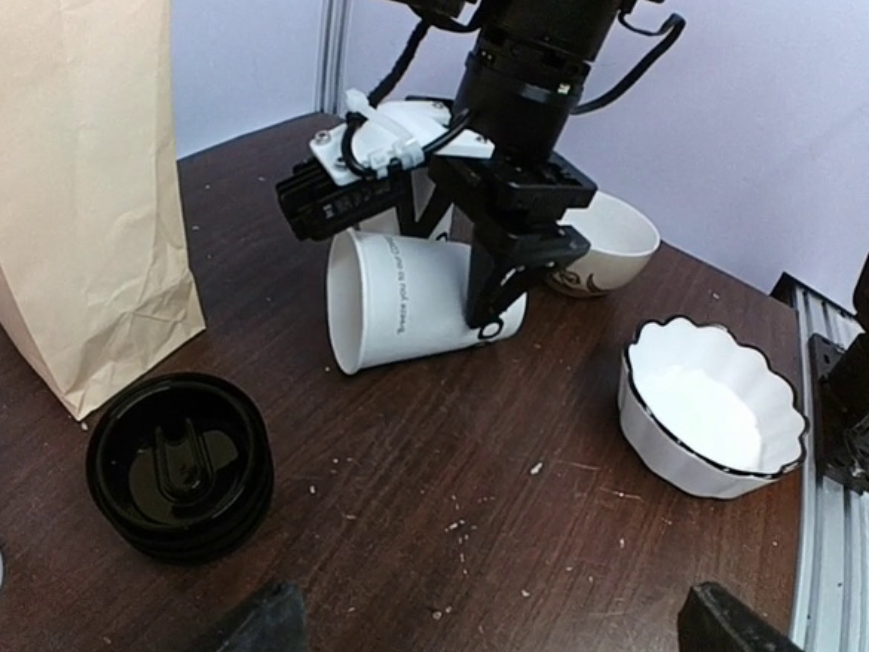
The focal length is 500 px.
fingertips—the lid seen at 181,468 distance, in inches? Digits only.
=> 7
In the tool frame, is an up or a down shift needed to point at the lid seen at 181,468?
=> down
